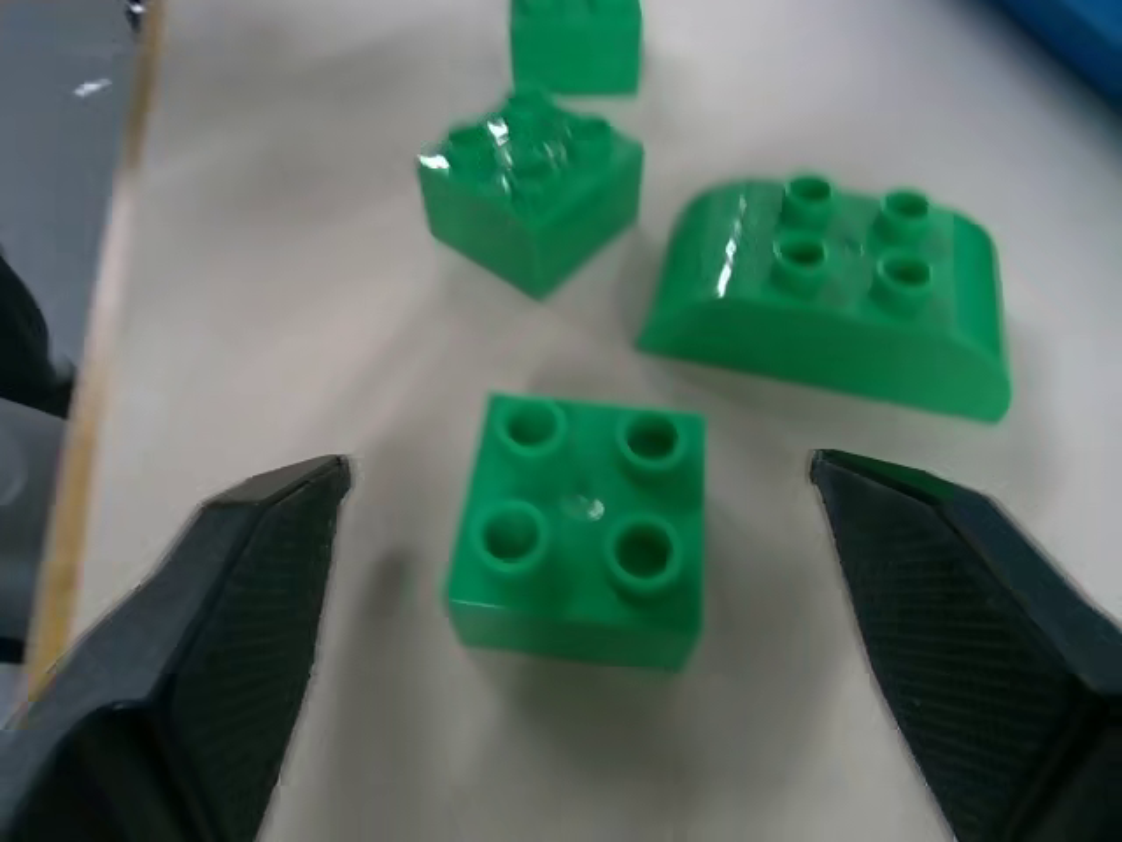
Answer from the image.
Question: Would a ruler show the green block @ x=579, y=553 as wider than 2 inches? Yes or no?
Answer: No.

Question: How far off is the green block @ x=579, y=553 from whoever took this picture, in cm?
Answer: It's about 8.8 centimeters away.

